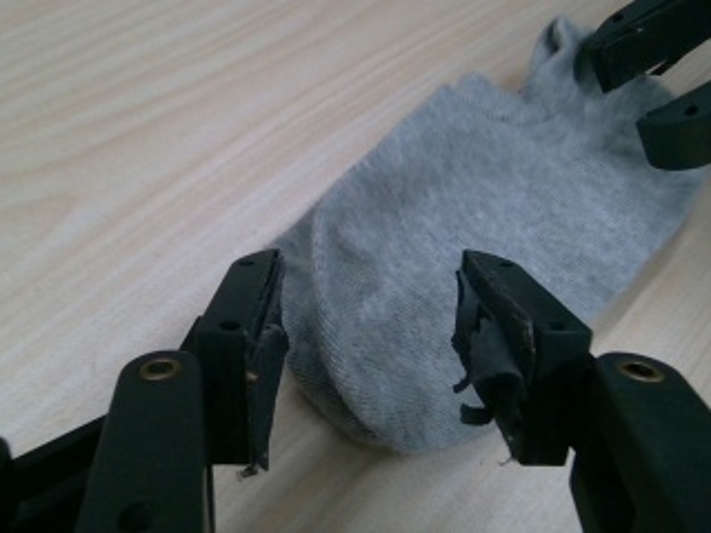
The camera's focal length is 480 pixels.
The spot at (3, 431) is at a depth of 4 inches.
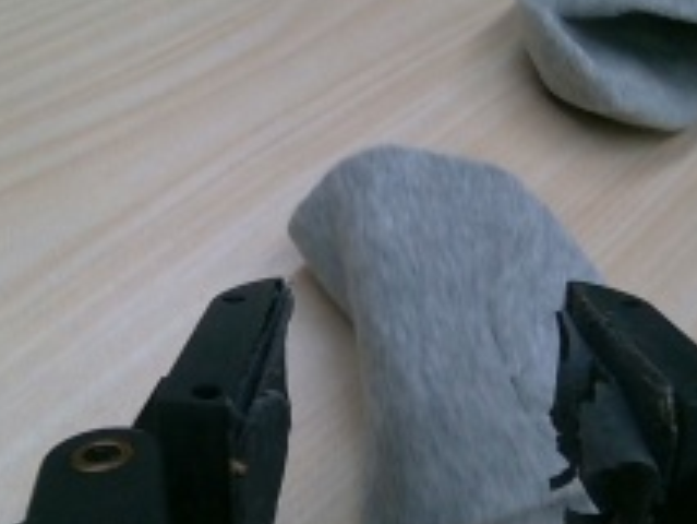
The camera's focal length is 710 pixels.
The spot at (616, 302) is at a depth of 4 inches.
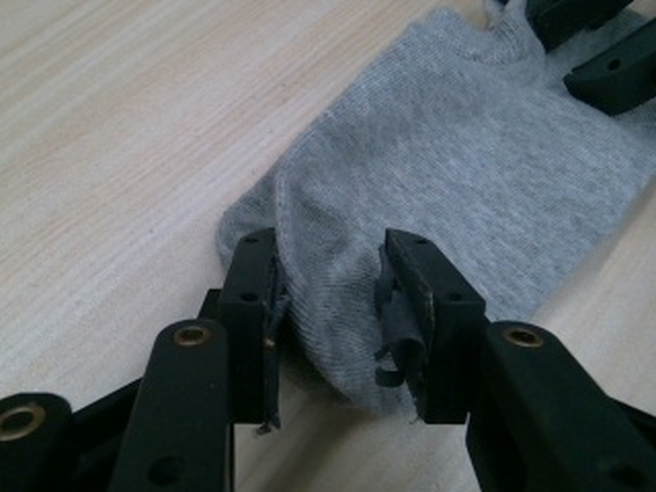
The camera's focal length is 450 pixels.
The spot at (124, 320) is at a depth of 4 inches.
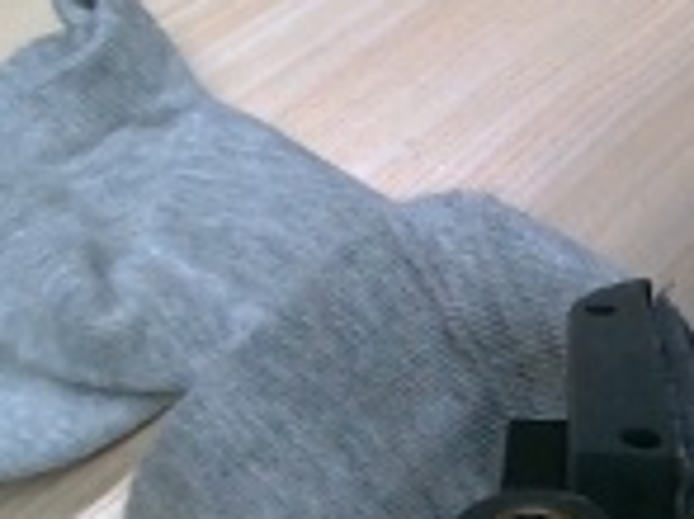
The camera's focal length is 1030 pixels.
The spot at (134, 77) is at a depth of 8 inches.
